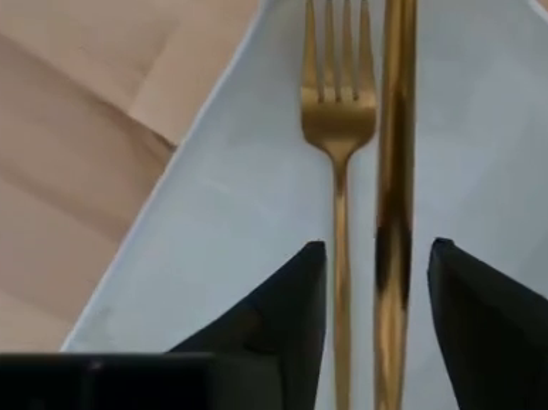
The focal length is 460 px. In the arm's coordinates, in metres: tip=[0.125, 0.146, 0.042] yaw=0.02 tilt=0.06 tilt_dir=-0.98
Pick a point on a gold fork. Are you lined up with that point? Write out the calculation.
Gold fork: pixel (335, 119)
Spot straight below the gripper: (365, 169)
Gap right in the picture ≈ -0.011 m
Gap up in the picture ≈ 0.020 m
Picture right, in the arm's axes = (cos(yaw), sin(yaw)) = (cos(0.02), sin(0.02)) = (1.000, 0.020)
Picture up, in the arm's axes = (-sin(yaw), cos(yaw)) = (-0.020, 1.000)
Move = gap right × picture right + gap up × picture up = -0.011 × (1.000, 0.020) + 0.020 × (-0.020, 1.000) = (-0.011, 0.020) m
Goal = tip + move = (0.125, 0.146) + (-0.011, 0.020) = (0.114, 0.166) m
Length of the move = √((-0.011)² + 0.020²) = 0.023 m
Lined up (within 0.02 m)? 0.023 ≥ 0.02, so no
